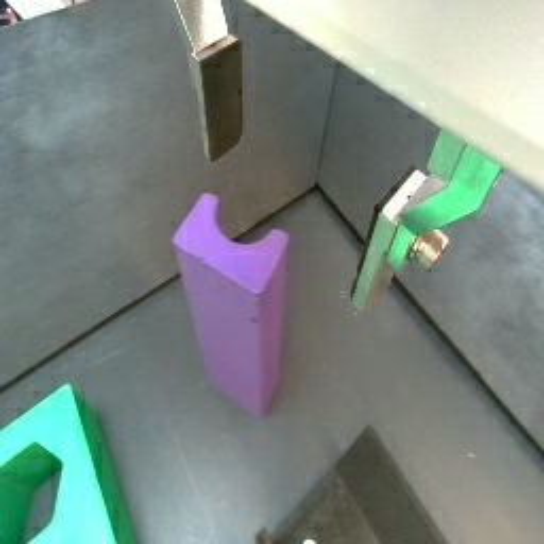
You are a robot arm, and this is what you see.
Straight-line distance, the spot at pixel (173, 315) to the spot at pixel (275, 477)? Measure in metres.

0.155 metres

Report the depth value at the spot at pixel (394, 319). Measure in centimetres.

33.9 centimetres

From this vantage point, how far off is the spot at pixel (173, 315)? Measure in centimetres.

34.2 centimetres

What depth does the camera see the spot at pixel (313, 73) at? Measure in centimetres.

39.8 centimetres

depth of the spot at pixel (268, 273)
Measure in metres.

0.180 metres

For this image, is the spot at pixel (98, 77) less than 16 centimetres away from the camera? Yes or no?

No

